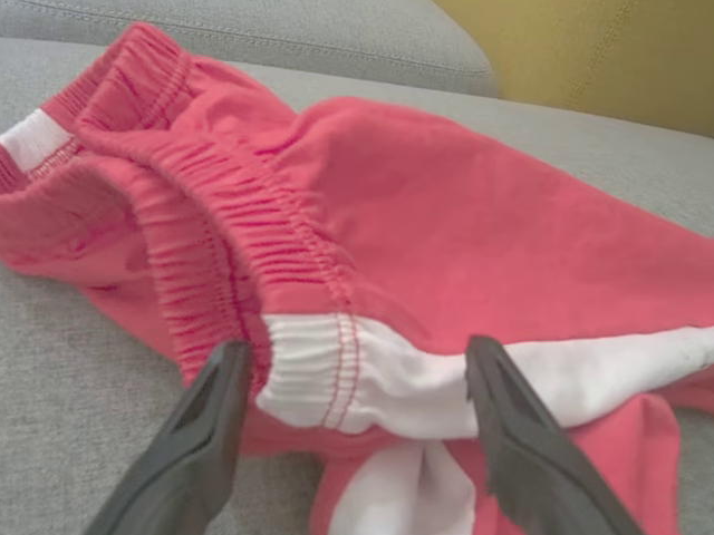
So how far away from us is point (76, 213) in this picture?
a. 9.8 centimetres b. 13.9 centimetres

b

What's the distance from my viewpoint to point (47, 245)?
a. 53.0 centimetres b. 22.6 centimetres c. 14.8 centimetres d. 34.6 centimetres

c

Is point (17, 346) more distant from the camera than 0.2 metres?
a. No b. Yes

a

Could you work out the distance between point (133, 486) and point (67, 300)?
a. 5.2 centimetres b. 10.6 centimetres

b

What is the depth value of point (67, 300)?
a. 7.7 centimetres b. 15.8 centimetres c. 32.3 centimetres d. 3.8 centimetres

b

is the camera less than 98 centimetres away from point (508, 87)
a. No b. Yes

b

